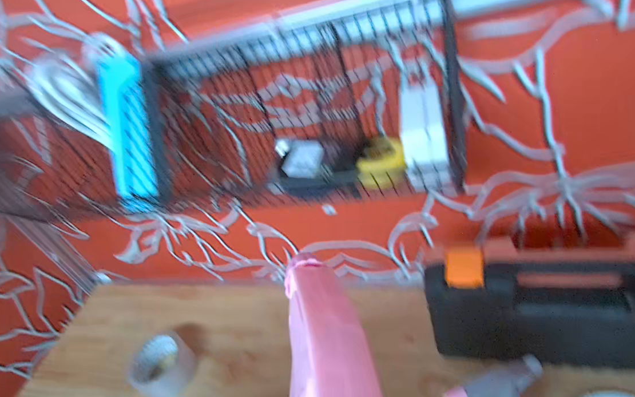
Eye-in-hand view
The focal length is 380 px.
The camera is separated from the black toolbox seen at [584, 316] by 34.8 cm.
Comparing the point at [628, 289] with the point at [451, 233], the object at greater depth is the point at [451, 233].
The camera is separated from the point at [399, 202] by 56.3 cm.
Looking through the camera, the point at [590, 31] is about 38.3 cm away.
